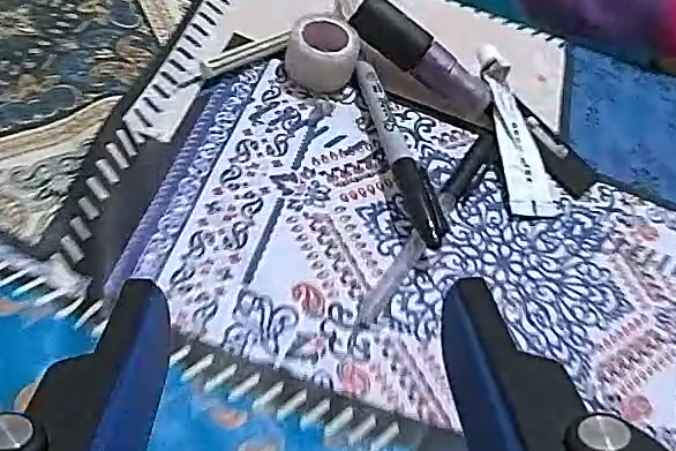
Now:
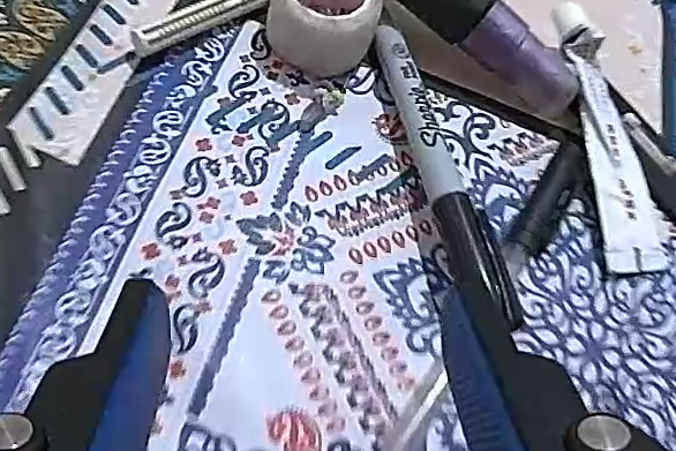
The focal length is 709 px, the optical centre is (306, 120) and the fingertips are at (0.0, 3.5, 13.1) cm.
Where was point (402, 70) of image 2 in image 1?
[372, 89]
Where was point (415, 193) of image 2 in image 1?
[382, 163]
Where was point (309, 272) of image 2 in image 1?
[315, 206]
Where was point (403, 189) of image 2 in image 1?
[374, 161]
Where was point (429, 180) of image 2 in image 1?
[391, 155]
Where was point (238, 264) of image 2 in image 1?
[271, 200]
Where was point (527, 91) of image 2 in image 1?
[457, 102]
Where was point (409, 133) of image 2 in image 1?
[378, 128]
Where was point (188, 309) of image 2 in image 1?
[241, 224]
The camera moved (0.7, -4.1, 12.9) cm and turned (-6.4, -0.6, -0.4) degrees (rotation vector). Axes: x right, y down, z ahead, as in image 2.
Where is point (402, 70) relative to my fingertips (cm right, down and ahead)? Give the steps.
In image 1: (372, 89)
Lens distortion: small
Corrected for the turn = (372, 89) rotated by (6.4, 0.6, 0.4) degrees = (381, 9)
Shift in y = 9 - 70 = -61 px
Pixels from centre = 9 - 120 = -111 px
Depth = (focal length · move down - pixels from centre · move ahead) / shift = (709 · (-4.1) - (-111) · 12.9) / (-61) = (-2906.9 - (-1431.9)) / (-61) = -1475 / (-61) = 24.2 cm
Right of the camera = (x - centre x) · depth / focal length = (402 - 306) · 24.2 / 709 = 3.3 cm
Down from the camera = (y - centre y) · depth / focal length = (70 - 120) · 24.2 / 709 = -1.7 cm
From the fingertips = (right, down, depth) - fingertips = (3.3, -1.7, 24.2) - (0.0, 3.5, 13.1) = (3.3, -5.2, 11.1) cm
Between the fingers? no
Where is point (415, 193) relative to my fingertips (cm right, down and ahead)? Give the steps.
In image 1: (382, 163)
Lens distortion: small
Corrected for the turn = (382, 163) rotated by (6.4, 0.6, 0.4) degrees = (389, 84)
Shift in y = 84 - 193 = -109 px
Pixels from centre = 84 - 120 = -36 px
Depth = (focal length · move down - pixels from centre · move ahead) / shift = (709 · (-4.1) - (-36) · 12.9) / (-109) = (-2906.9 - (-464.4)) / (-109) = -2442.5 / (-109) = 22.4 cm
Right of the camera = (x - centre x) · depth / focal length = (415 - 306) · 22.4 / 709 = 3.4 cm
Down from the camera = (y - centre y) · depth / focal length = (193 - 120) · 22.4 / 709 = 2.3 cm
From the fingertips = (right, down, depth) - fingertips = (3.4, 2.3, 22.4) - (0.0, 3.5, 13.1) = (3.4, -1.2, 9.3) cm
Between the fingers? no
